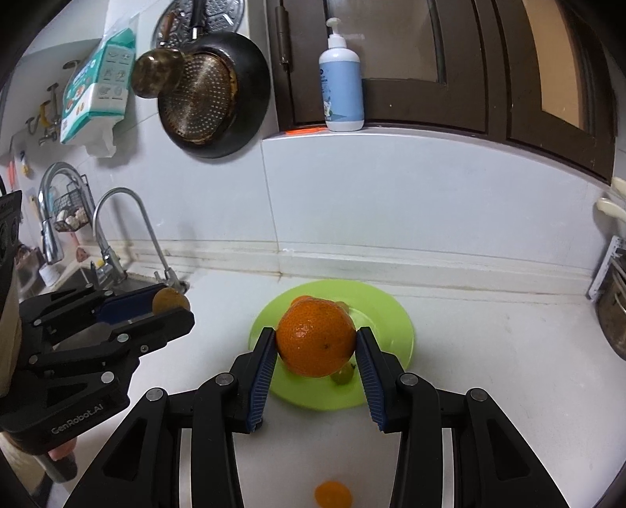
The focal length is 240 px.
The z-distance from the camera to the spot at (517, 253) is 32 centimeters.
The distance between the camera and the spot at (498, 288) comes out to 35 centimeters.
Relative to the camera, the spot at (165, 323) sits at a depth of 11 centimeters.
In this image, the depth of the spot at (281, 212) is roughly 41 centimeters.
The camera is separated from the spot at (432, 369) by 25 centimeters.
Along the camera's viewing axis, the spot at (233, 235) is 46 centimeters out.
The spot at (468, 313) sits 32 centimeters from the camera.
